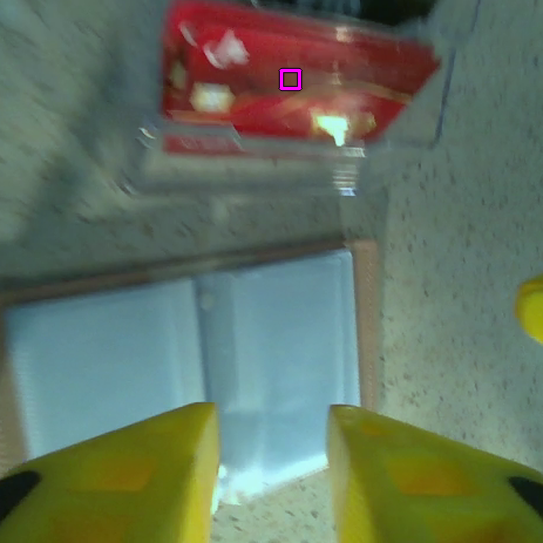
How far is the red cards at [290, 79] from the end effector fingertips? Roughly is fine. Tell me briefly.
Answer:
Right now, the red cards at [290, 79] is 10 cm from the gripper tips.
